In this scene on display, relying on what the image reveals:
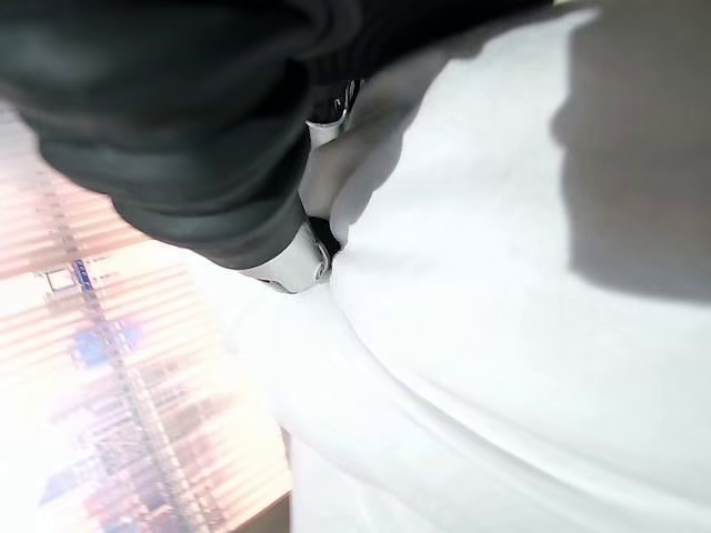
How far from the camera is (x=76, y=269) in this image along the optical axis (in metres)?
0.982

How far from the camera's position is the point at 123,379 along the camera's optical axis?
96.8 centimetres

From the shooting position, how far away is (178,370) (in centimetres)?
101.9

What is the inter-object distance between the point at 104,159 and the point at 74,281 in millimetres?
1142

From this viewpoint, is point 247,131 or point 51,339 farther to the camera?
point 51,339

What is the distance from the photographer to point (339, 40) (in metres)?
0.069

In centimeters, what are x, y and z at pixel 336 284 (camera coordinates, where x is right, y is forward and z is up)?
(-0.1, 10.0, 0.0)

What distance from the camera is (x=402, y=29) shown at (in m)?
0.081

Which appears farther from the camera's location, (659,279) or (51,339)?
(51,339)

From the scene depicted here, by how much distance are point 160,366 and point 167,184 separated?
3.551ft

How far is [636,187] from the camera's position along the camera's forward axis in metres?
0.081

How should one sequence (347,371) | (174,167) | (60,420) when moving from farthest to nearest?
1. (60,420)
2. (347,371)
3. (174,167)

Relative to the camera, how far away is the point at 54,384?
35.89 inches

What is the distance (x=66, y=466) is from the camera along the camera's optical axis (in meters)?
0.884

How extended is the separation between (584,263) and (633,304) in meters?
0.011

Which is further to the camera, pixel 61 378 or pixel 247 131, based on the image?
pixel 61 378

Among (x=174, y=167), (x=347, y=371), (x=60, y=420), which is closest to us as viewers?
(x=174, y=167)

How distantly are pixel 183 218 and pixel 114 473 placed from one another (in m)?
1.127

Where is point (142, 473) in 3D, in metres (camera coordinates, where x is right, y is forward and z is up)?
(-0.522, 0.938, -0.508)

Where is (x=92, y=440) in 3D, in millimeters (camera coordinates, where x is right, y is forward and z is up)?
(-641, 916, -410)

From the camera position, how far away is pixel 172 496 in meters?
0.951

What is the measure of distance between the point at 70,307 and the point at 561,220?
3.876 ft

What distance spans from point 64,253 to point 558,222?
1.207 meters
